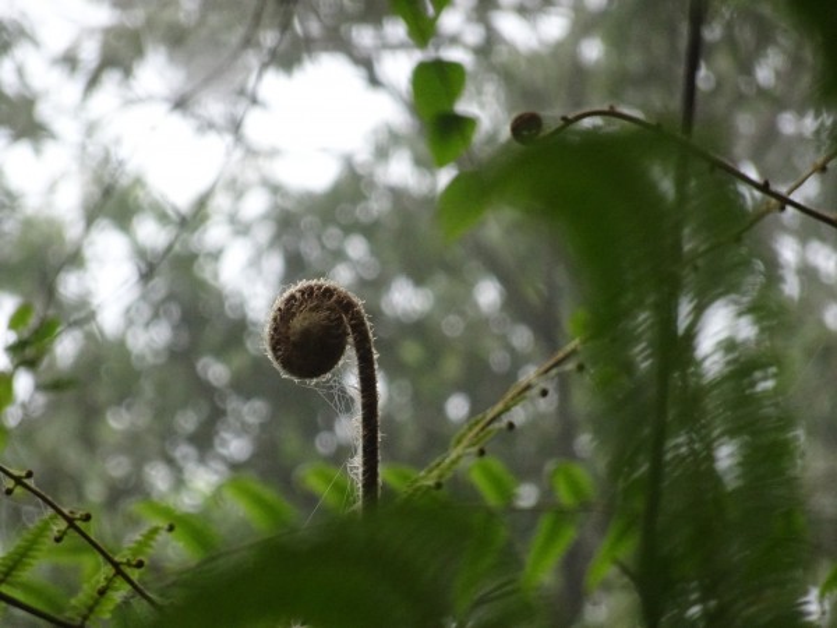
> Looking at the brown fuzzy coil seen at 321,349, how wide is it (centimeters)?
4.3 centimeters
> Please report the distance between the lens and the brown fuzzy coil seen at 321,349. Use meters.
0.804 meters
